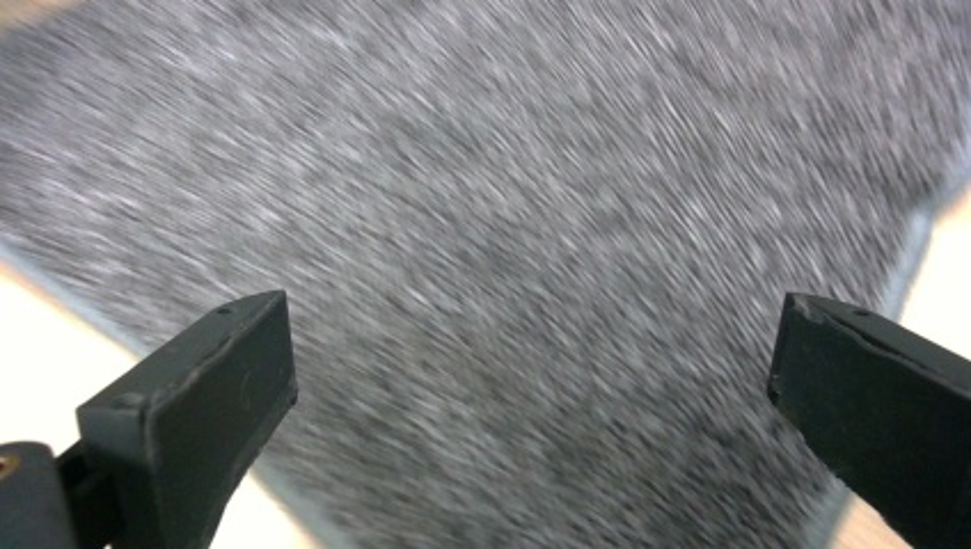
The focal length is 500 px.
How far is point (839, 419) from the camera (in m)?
0.074
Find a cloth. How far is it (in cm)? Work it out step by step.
Location: (516, 229)
Endpoints: (30, 274), (910, 274)
Apparent span = 910 − 30 = 880 px
Physical span ≈ 23.9 cm
Distance from the camera = focal length × physical span ÷ apparent span = 500 × 23.9 ÷ 880 = 13.6 cm
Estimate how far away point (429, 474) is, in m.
0.112
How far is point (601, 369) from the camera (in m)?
0.120
